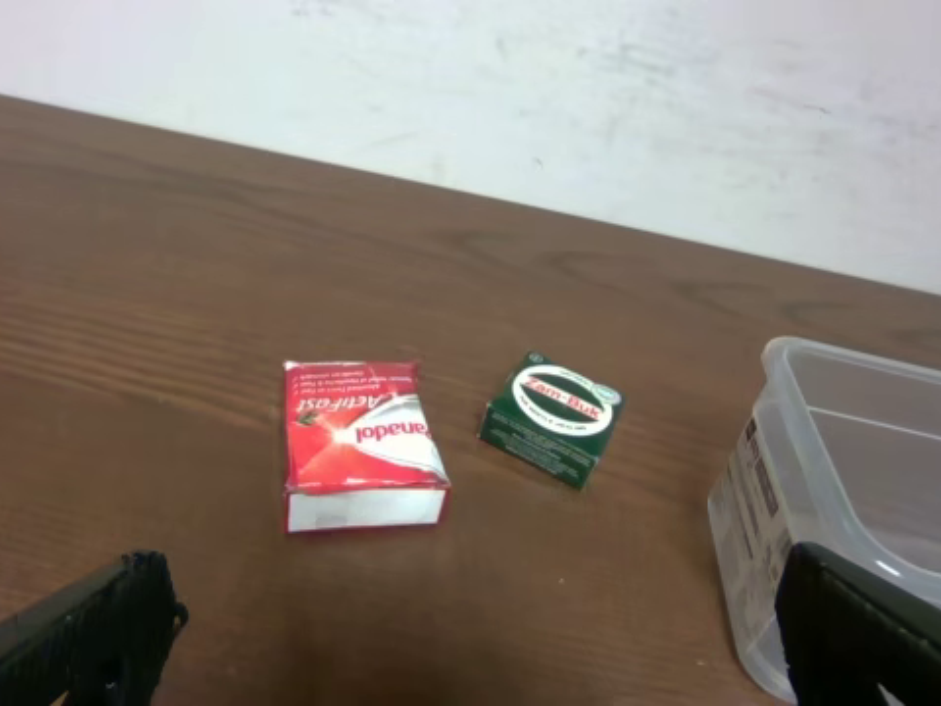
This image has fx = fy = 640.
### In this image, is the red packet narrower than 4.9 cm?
No.

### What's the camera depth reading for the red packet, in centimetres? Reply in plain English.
Maybe 26.7 cm.

